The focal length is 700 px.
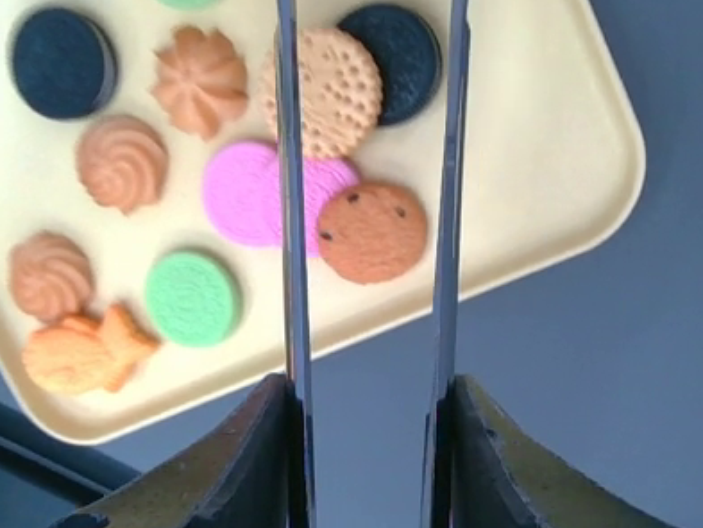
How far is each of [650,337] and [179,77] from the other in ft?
0.702

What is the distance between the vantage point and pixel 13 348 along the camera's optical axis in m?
0.347

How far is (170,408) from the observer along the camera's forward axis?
0.325 metres

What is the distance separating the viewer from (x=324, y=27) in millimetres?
278

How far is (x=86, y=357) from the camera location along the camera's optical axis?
0.323 meters

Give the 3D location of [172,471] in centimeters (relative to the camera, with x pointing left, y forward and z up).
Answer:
(2.3, 9.2, -2.7)

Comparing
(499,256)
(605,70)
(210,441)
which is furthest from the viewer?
(499,256)

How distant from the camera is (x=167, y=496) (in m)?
0.082

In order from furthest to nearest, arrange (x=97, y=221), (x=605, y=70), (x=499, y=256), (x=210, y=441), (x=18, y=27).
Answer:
1. (x=97, y=221)
2. (x=18, y=27)
3. (x=499, y=256)
4. (x=605, y=70)
5. (x=210, y=441)

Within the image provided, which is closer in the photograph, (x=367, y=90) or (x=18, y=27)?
(x=367, y=90)

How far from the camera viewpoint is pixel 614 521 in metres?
0.072

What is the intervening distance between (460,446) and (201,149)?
0.218 m

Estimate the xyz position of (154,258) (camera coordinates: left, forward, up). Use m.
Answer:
(0.088, 0.320, 0.002)

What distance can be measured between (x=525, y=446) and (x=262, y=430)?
4.0 cm

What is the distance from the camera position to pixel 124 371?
1.067 feet

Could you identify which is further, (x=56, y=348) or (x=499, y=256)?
(x=56, y=348)

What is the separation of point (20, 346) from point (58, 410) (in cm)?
3.6

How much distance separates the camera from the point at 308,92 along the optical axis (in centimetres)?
26.1

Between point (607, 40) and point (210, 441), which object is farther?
point (607, 40)

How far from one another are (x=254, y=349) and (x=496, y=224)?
0.121 meters

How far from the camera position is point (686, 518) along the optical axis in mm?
282

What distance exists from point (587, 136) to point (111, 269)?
0.706 feet

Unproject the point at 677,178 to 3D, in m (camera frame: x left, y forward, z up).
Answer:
(-0.122, 0.256, 0.032)
